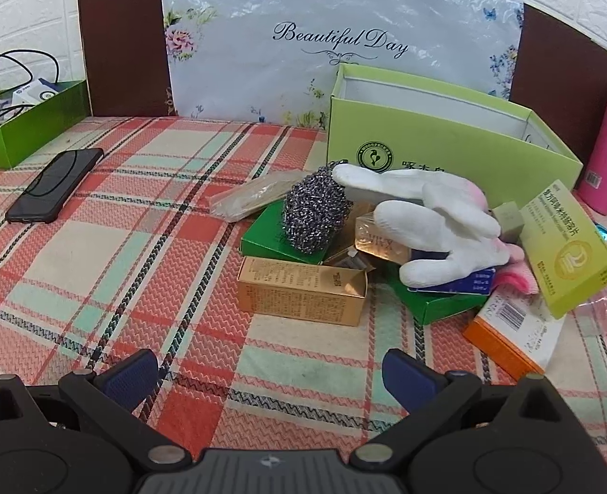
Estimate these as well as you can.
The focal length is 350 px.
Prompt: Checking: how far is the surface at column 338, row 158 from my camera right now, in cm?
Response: 34.4 cm

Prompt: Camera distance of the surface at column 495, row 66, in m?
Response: 0.381 m

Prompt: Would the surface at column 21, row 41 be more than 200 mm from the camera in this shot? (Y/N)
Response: Y

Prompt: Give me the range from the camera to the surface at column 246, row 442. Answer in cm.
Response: 16.4 cm

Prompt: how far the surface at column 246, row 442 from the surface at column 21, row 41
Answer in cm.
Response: 76.8 cm

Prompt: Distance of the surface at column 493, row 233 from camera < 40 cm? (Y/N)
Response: Y

